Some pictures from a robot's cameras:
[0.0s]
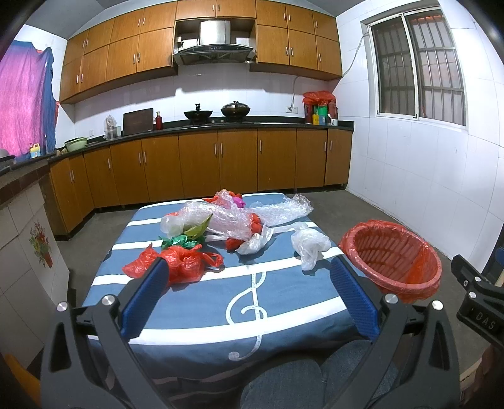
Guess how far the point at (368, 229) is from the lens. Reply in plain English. The point at (368, 229) has a depth from the camera of 469 millimeters.
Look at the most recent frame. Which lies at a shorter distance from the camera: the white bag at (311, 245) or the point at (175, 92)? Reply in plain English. Of the white bag at (311, 245) and the point at (175, 92), the shallower in depth is the white bag at (311, 245).
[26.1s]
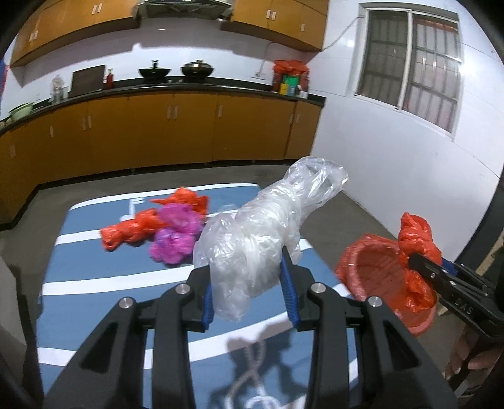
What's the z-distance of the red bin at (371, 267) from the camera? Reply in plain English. The range from the camera to the red bin at (371, 267) is 451 millimeters.
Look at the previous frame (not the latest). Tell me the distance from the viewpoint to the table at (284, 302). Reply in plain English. From where the picture was taken, the table at (284, 302) is about 275 millimeters away.
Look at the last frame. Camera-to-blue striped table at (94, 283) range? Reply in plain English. Along the camera's viewing axis, the blue striped table at (94, 283) is 222 millimeters out.
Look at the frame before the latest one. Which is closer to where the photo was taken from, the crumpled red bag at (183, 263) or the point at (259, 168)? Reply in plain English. Measured from the camera, the closer of the crumpled red bag at (183, 263) and the point at (259, 168) is the crumpled red bag at (183, 263).
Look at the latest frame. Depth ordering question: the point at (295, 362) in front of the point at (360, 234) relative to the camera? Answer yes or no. Yes
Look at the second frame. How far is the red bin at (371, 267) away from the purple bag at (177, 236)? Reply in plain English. The actual distance between the red bin at (371, 267) and the purple bag at (177, 236) is close to 504 millimeters.
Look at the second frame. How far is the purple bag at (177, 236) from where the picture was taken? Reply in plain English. The purple bag at (177, 236) is at a depth of 295 millimeters.
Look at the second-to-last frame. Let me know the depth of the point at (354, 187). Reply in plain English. The z-distance from the camera to the point at (354, 187) is 2072 millimeters.
